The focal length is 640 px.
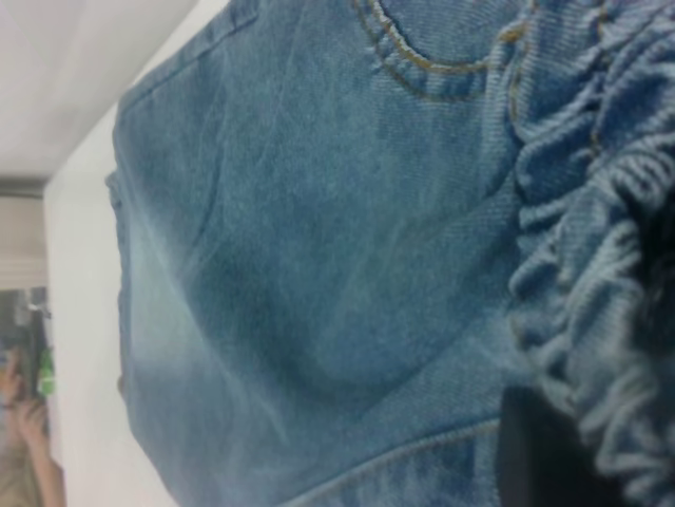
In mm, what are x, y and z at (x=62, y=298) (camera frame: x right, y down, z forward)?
(-325, 47, 784)

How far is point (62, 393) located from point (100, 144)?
0.396 meters

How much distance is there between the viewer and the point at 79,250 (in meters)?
0.673

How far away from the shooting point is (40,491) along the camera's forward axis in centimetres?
172.1

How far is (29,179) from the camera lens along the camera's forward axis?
34.57 inches

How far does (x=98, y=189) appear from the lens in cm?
56.9

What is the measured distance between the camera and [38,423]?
1.709m

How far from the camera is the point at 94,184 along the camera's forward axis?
585mm

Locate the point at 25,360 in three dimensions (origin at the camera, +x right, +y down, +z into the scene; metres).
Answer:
(-0.840, 0.277, 1.782)

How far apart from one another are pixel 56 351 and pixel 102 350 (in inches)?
10.61

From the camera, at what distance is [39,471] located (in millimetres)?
1718

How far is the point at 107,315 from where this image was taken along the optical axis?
0.571 meters

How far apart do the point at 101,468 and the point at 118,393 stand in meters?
0.133

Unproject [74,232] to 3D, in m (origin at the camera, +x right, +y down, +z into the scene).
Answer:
(-0.275, -0.029, 0.691)

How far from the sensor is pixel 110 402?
593 millimetres
